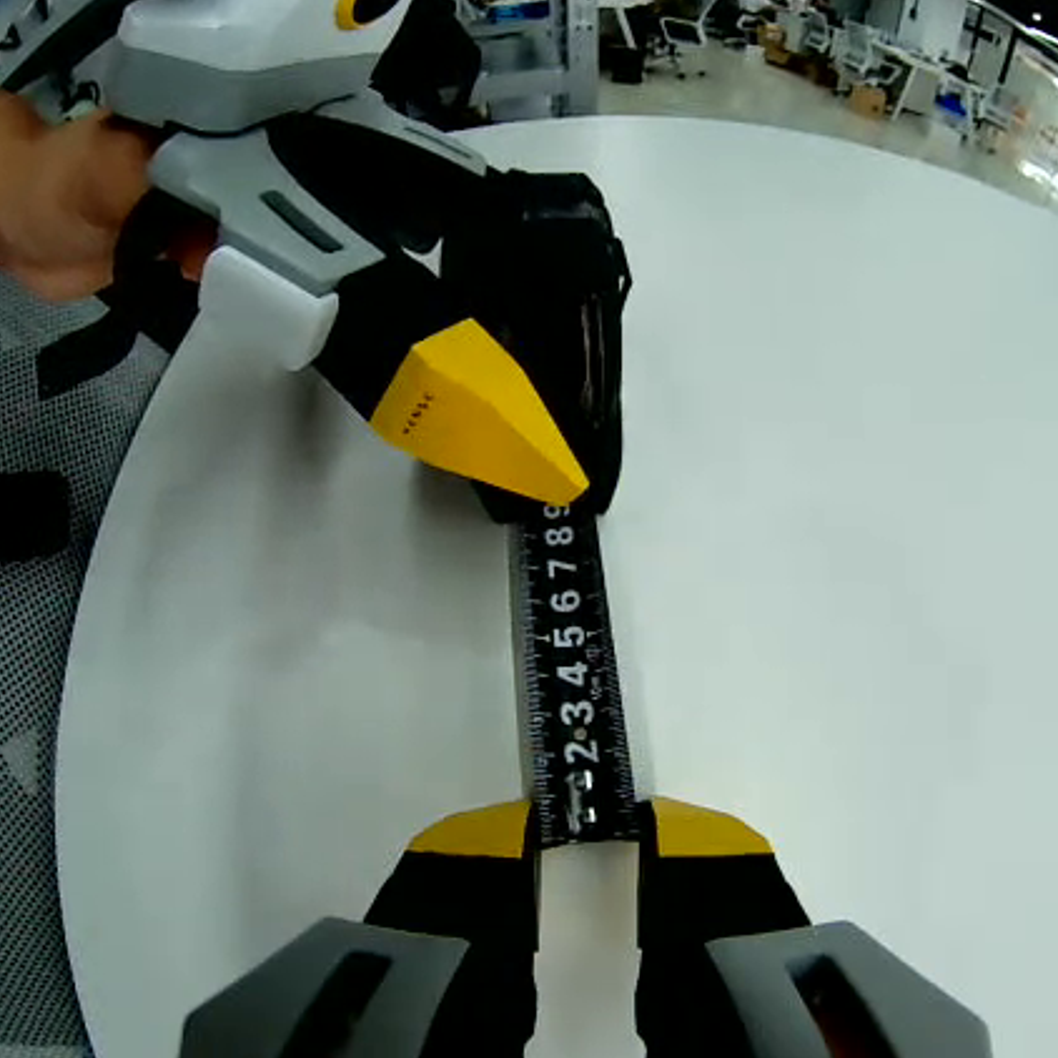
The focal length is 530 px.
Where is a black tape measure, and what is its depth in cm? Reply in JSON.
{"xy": [580, 775], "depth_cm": 10.7}
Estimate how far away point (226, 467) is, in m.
0.188
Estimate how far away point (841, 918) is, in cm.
11.2
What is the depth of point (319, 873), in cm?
11.9
